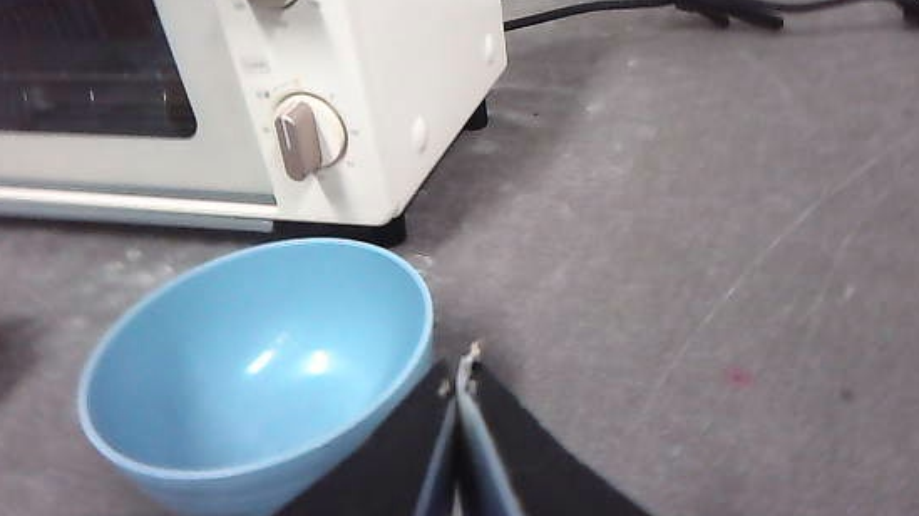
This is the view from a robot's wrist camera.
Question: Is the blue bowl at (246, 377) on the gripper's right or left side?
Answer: Left.

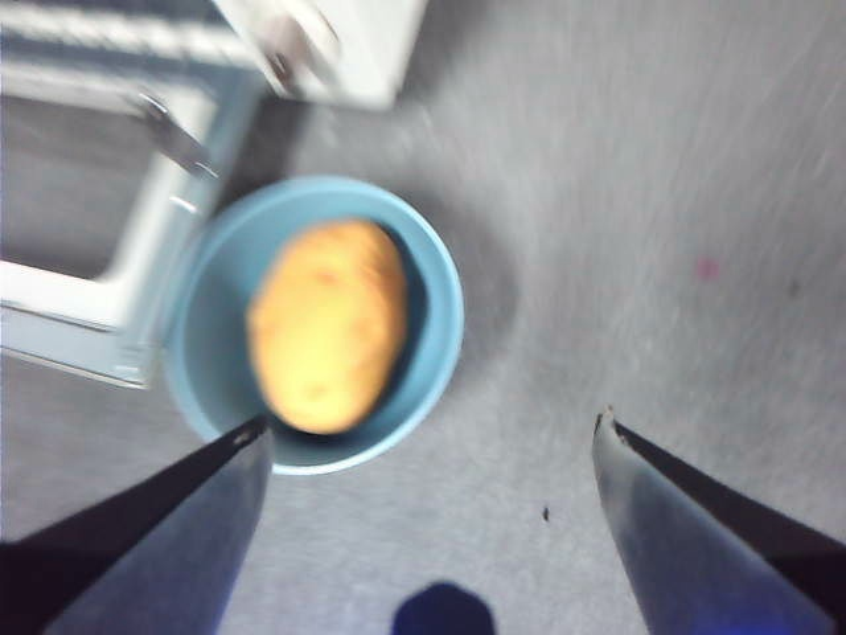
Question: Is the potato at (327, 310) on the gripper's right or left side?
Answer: Left.

